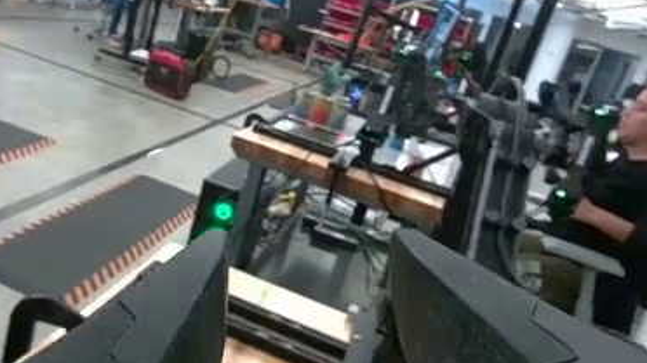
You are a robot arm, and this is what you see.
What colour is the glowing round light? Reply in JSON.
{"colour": "green"}

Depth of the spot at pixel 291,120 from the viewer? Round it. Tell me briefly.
The depth is 2.1 m.

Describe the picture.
A workshop seen from between two dark gripper fingers, with robotic equipment on a wood-edged frame, floor mats with striped edges, and a person in dark clothing at the right.

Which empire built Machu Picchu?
The Inca Empire

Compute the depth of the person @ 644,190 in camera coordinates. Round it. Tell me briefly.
It's 2.0 m away.

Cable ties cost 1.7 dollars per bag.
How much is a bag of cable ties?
A bag of cable ties costs 1.7 dollars.

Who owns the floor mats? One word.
Unknown

